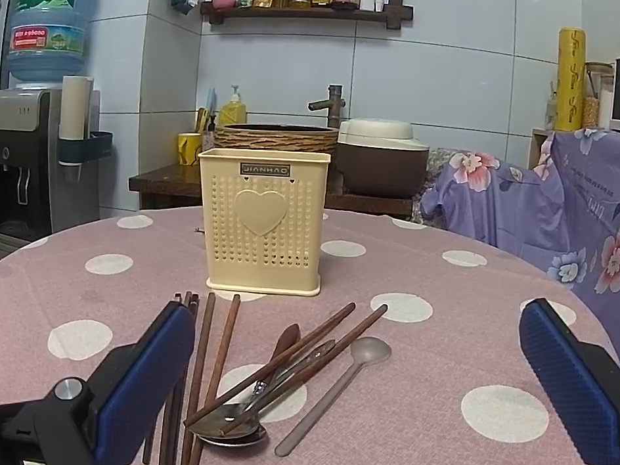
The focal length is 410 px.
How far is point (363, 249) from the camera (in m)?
0.619
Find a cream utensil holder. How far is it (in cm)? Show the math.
Pixel: (263, 220)
Opposite edges: (204, 218), (321, 225)
Apparent size = sqrt((321 - 204)^2 + (225 - 218)^2) = 117 px
True size: about 13.1 cm
Distance from the camera = focal length * true size / apparent size = 410 * 13.1 / 117 = 45.9 cm
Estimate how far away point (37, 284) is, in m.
0.363
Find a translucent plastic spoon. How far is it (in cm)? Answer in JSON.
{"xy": [337, 387], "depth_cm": 28.7}
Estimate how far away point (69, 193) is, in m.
0.939
